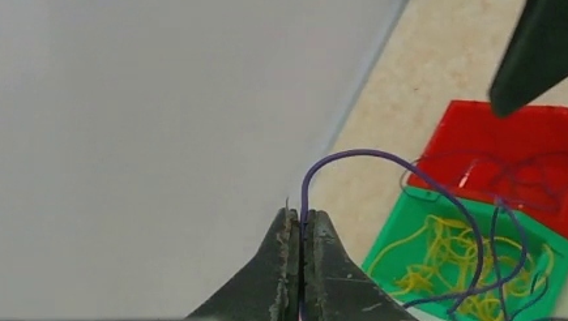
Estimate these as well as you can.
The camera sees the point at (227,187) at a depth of 79.6 cm.
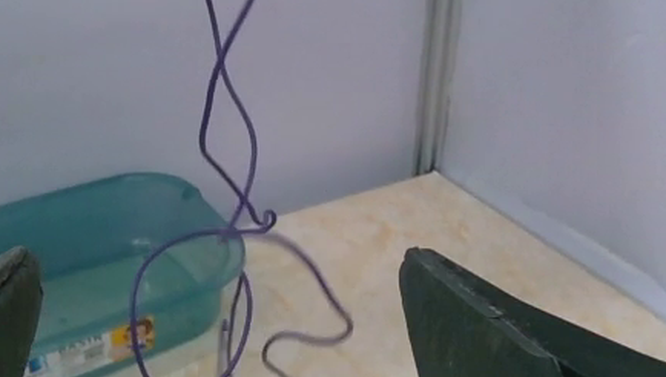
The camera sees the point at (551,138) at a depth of 82.7 cm.
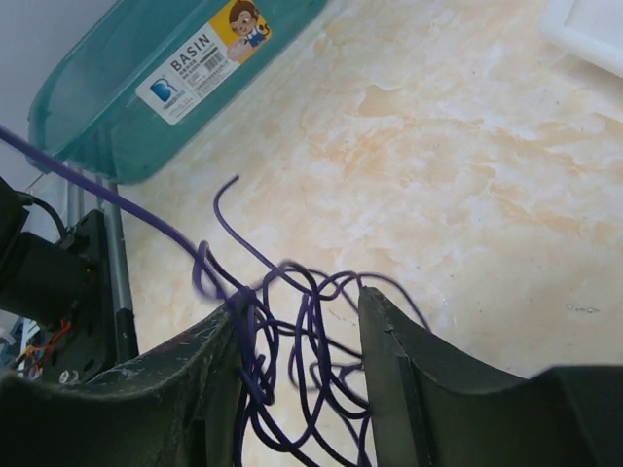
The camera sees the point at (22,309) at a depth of 32.9 cm.
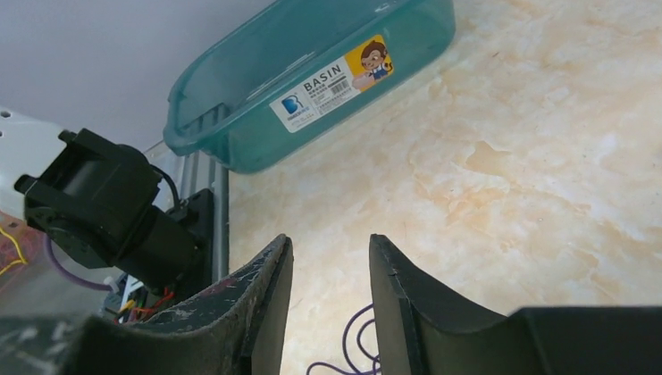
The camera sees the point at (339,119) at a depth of 41.2 cm.
